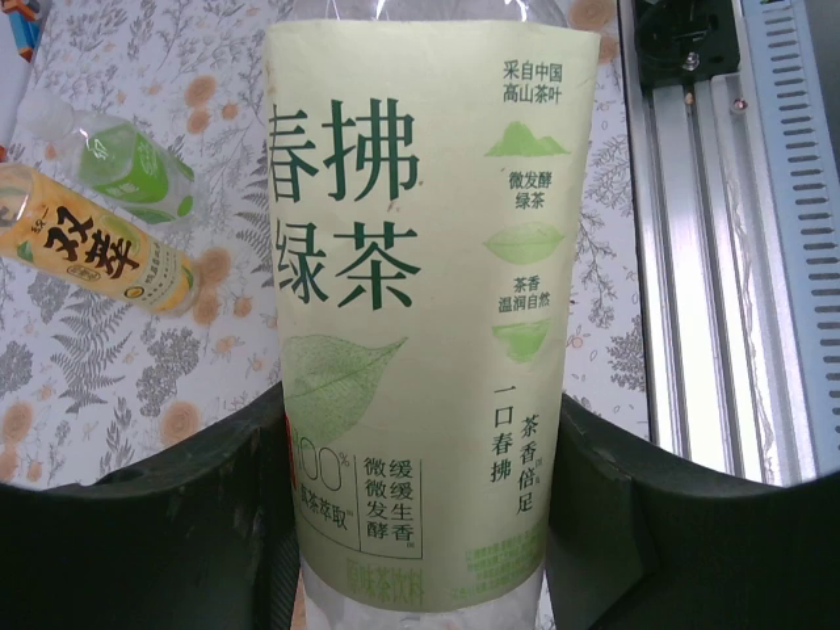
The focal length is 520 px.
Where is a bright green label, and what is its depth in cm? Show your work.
Location: (118, 150)
Endpoints: (115, 198), (141, 134)
Size in pixels = sqrt((141 - 115)^2 + (198 - 134)^2) = 69 px
Real size ≈ 5.8 cm
Depth = focal length * real size / size in pixels = 520 * 5.8 / 69 = 43.7 cm
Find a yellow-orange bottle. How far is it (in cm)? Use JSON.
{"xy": [54, 229], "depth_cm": 34.1}
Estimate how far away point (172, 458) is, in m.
0.080
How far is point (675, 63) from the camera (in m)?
0.395
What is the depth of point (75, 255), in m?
0.362
